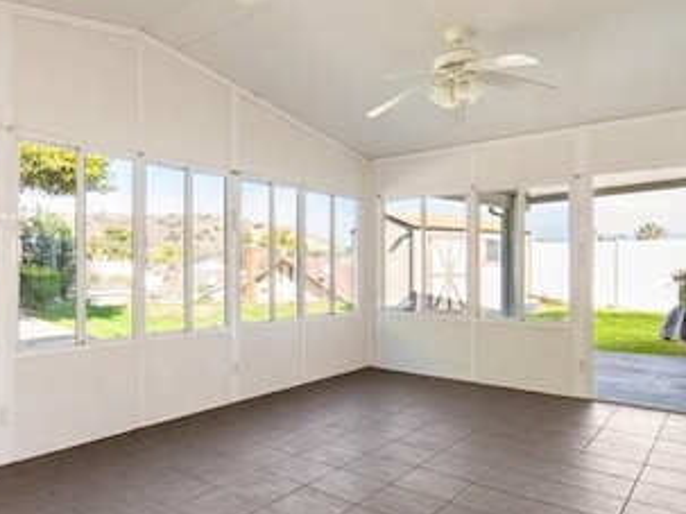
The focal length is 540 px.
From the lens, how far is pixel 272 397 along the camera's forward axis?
5651 millimetres

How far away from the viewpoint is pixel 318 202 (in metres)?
6.73

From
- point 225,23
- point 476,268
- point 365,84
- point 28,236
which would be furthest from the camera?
point 476,268

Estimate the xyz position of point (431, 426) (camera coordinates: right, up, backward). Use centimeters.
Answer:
(70, -149, -482)

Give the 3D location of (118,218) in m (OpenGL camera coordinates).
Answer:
(-1.93, 0.32, -4.32)

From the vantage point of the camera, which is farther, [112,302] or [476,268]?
[476,268]

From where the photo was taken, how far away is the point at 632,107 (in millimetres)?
5652

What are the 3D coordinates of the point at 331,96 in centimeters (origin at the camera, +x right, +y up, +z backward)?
(-19, 162, -563)

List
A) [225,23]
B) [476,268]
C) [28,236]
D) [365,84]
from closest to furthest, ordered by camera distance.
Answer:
[28,236]
[225,23]
[365,84]
[476,268]

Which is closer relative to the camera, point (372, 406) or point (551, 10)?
point (551, 10)

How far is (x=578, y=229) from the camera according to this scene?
6.08 meters

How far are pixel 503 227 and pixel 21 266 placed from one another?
515 centimetres

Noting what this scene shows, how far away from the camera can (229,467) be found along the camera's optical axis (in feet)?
11.9

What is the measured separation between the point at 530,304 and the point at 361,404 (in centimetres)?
231

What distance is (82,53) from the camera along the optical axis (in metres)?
4.04

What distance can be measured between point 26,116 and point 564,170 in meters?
5.23

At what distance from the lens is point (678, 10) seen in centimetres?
409

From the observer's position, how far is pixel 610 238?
12.1 metres

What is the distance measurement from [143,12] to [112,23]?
0.32 m

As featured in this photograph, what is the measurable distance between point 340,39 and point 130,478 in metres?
3.71

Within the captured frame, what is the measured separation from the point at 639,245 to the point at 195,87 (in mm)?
9800

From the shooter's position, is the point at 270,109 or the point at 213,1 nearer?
the point at 213,1

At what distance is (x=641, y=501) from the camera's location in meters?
3.50
